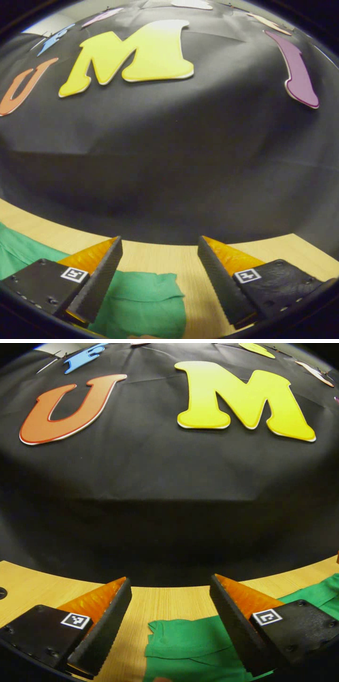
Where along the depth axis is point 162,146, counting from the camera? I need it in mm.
260 millimeters
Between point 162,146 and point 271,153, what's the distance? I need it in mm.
212 millimeters
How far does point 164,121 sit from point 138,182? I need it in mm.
133 millimeters
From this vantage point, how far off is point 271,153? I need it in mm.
244 millimeters
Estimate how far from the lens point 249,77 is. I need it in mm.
216 millimeters
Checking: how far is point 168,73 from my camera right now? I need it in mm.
237 millimeters
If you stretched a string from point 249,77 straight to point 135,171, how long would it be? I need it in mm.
316 millimeters
